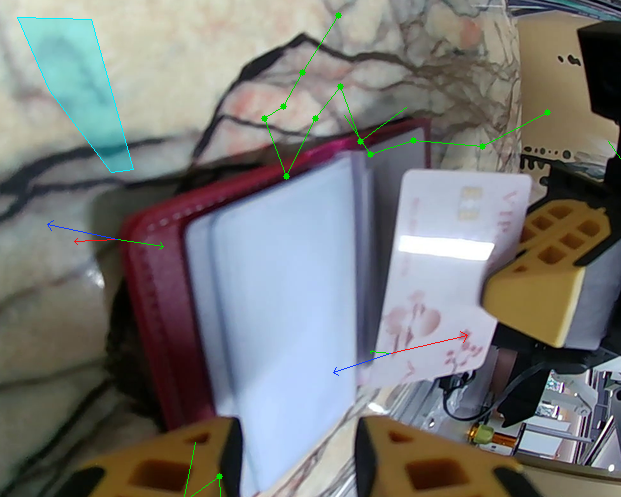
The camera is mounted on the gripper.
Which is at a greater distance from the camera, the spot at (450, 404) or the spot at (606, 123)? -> The spot at (606, 123).
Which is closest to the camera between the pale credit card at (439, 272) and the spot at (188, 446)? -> The spot at (188, 446).
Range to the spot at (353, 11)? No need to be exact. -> 13 cm.
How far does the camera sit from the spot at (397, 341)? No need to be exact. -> 15 cm.
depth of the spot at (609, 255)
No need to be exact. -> 13 cm.
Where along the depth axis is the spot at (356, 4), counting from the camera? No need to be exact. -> 13 cm.
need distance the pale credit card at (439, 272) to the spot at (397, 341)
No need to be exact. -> 3 cm.
